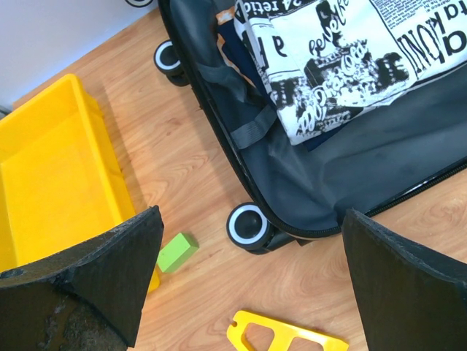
Q: If I poke the luggage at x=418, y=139 on its right side, will it slide toward the centre of the photo?
A: yes
Q: Is the luggage closer to the image's left edge than to its right edge?
A: no
Q: Scrolling through this picture from its lower end, which of the luggage or the small green block at x=175, y=254 do you come across first?
A: the small green block
